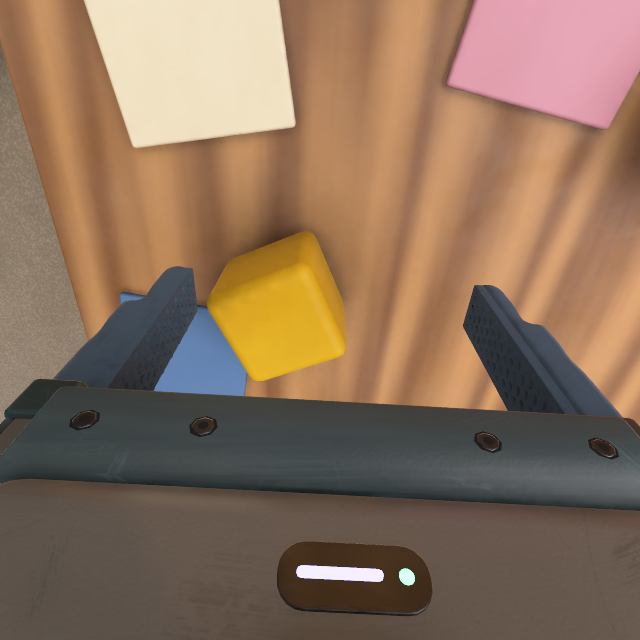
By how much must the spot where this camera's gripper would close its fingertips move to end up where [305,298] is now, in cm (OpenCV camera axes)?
(-1.1, 0.0, 0.9)

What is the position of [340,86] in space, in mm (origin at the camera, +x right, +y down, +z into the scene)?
(9, -103, 177)

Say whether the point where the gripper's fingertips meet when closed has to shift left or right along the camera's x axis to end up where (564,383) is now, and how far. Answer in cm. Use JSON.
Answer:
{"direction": "right", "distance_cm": 6.0}

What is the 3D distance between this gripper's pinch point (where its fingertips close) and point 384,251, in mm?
66

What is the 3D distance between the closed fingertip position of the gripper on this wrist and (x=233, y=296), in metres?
0.04

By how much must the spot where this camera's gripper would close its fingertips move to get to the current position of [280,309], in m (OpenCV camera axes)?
(-0.022, 0.005, 0.012)

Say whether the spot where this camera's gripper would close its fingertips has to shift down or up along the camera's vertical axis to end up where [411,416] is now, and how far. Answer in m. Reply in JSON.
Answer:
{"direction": "down", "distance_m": 0.027}

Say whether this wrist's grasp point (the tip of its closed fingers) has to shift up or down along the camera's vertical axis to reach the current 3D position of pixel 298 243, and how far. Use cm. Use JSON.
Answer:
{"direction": "up", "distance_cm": 2.7}

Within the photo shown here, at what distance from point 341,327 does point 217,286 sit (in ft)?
0.20

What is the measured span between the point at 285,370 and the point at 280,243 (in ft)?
0.21

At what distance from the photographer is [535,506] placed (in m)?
0.06

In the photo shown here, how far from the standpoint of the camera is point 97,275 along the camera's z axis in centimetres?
22.6

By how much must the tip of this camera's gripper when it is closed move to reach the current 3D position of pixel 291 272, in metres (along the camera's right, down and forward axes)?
(-0.017, -0.011, 0.005)

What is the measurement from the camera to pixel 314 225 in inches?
8.23

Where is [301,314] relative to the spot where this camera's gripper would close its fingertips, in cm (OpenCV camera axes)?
(-1.3, 0.7, 1.3)

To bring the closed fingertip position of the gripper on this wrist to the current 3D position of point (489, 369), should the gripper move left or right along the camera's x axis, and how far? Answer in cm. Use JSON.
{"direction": "right", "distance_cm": 5.5}

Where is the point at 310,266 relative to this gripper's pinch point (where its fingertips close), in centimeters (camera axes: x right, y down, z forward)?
(-0.9, -1.4, 0.8)

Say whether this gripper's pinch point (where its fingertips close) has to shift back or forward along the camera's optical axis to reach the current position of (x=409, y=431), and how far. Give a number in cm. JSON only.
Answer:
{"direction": "back", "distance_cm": 9.1}

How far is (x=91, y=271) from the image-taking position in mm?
225

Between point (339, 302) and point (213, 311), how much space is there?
67 millimetres
